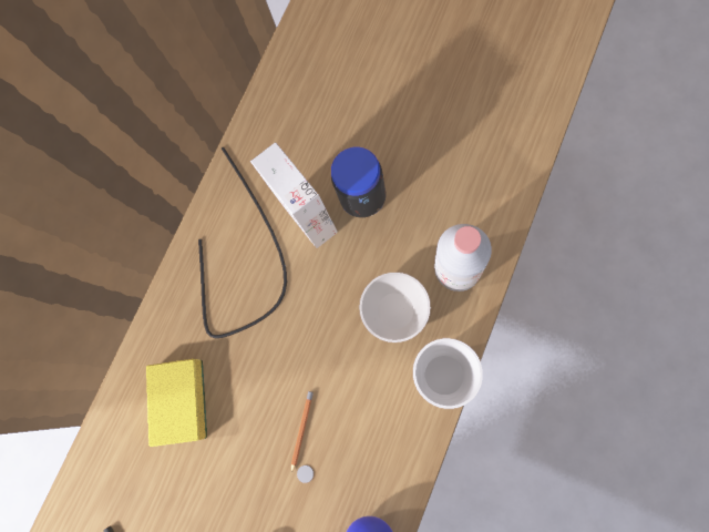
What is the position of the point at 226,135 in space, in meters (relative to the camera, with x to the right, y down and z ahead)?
(-0.208, -0.212, 0.879)

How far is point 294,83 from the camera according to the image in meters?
0.89

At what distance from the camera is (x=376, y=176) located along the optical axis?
719 millimetres

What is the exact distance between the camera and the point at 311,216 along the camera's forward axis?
2.312ft

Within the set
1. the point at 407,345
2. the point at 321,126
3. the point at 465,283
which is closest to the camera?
the point at 465,283

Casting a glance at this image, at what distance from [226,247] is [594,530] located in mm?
1099

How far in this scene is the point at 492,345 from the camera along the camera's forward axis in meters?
1.40

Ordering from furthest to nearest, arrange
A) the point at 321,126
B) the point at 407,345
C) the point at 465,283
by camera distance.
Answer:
the point at 321,126 → the point at 407,345 → the point at 465,283

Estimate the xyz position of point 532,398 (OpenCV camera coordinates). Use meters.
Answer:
(0.447, 0.333, 1.361)

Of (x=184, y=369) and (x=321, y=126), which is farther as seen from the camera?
(x=321, y=126)

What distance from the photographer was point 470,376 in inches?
27.94

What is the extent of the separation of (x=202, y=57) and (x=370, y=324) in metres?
0.87

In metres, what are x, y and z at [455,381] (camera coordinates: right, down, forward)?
(0.140, 0.160, 0.748)

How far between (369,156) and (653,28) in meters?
1.28

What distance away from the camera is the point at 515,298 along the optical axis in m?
1.42

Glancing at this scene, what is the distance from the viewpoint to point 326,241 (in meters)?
0.82

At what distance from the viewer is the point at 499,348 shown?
139.7cm

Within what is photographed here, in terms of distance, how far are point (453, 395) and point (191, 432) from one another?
14.33 inches

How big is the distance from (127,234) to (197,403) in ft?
2.15

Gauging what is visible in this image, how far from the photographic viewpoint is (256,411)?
0.77 metres

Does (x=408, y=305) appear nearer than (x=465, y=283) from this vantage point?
No

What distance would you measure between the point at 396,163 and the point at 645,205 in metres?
0.93
